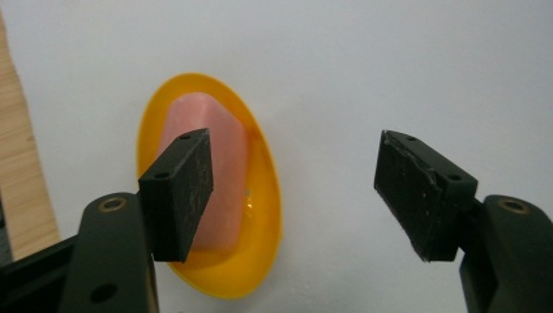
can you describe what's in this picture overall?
a pink block sits in an oval yellow-orange dish on a plain white surface. two dark gripper fingers reach in from the bottom, spread apart, and there's a bit of light wood along the left edge.
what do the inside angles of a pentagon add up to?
the inside angles of a pentagon add up to 540 degrees.
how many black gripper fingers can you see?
two
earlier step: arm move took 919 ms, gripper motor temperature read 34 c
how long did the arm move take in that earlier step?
919 ms
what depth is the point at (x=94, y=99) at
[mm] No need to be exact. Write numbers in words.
two hundred twenty-three millimetres
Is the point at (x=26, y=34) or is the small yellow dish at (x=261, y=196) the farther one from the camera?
the point at (x=26, y=34)
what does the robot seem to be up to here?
it looks like it's either picking up the pink block from the yellow dish or has just put it there.
